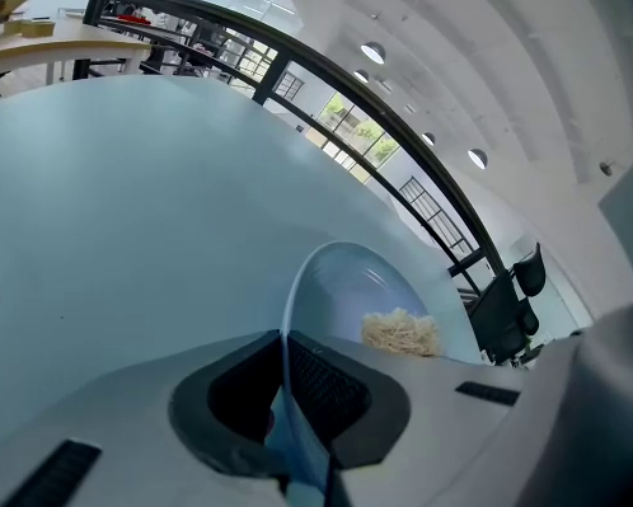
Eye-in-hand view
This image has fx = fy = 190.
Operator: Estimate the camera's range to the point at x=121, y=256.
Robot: I'd say 8.0 cm.
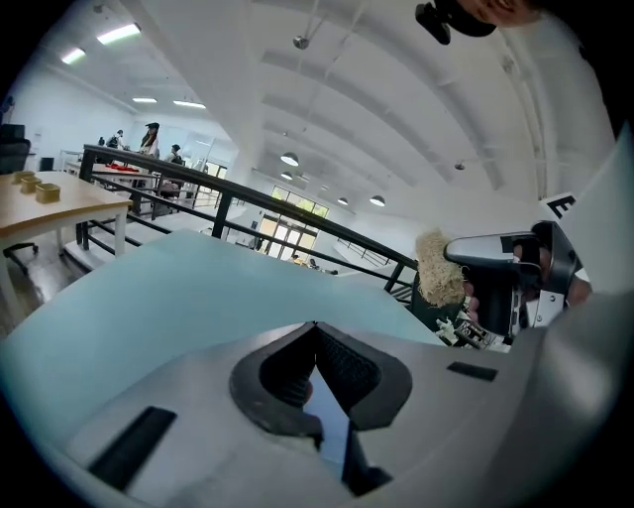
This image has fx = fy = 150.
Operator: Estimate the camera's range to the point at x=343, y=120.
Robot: I'd say 311.2 cm.
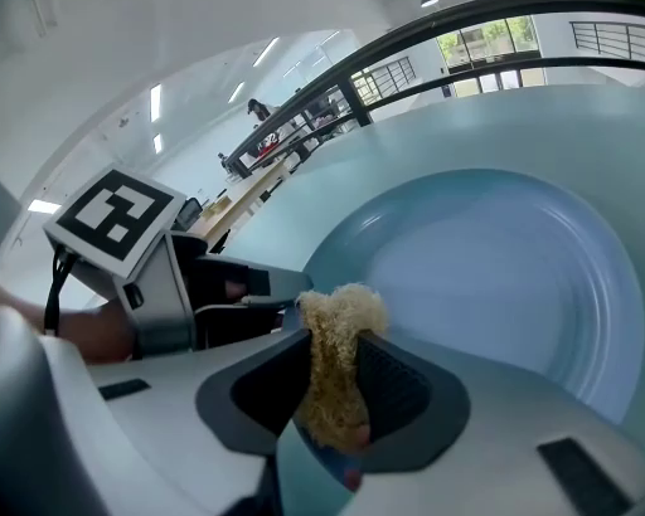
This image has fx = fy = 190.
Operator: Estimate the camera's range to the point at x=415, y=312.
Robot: I'd say 13.0 cm.
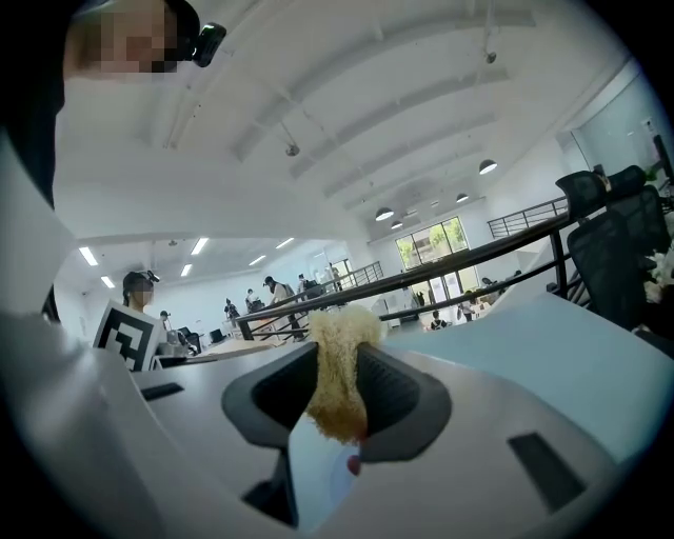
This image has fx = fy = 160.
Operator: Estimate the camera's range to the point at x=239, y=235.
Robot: I'd say 217.7 cm.
